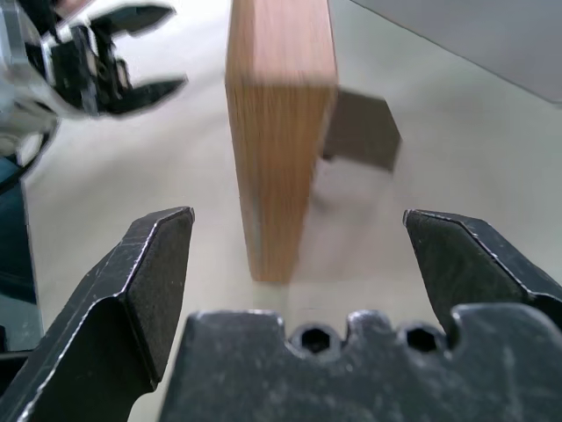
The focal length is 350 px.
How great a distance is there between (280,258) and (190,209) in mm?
79

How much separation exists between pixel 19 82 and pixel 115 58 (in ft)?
0.230

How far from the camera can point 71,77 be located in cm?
22.1

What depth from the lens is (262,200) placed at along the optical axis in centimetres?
13.0

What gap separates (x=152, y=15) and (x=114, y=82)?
0.063 metres

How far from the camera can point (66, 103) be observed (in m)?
0.227

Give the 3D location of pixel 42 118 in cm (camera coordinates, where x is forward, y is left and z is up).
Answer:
(24.3, 16.6, 6.6)

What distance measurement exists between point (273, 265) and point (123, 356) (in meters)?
0.120

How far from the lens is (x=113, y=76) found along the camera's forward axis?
0.246 meters

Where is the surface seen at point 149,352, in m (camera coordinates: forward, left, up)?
(0.064, 0.024, -0.027)

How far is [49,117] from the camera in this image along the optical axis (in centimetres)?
24.5

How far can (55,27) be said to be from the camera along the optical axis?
22.8cm

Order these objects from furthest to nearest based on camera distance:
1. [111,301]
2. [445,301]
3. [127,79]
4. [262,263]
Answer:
[127,79] → [262,263] → [445,301] → [111,301]

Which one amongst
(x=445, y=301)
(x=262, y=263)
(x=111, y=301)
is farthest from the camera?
(x=262, y=263)

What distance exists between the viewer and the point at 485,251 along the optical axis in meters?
0.068

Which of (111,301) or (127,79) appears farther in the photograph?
(127,79)

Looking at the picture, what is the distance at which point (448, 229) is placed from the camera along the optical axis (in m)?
0.081

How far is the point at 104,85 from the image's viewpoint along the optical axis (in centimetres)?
24.0

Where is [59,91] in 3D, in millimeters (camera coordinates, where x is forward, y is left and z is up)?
(221, 140, 77)

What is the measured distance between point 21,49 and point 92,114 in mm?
54

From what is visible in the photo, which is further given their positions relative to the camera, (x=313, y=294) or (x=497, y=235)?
(x=313, y=294)

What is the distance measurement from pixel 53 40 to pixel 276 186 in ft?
0.693

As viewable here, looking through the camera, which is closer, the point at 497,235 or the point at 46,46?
the point at 497,235
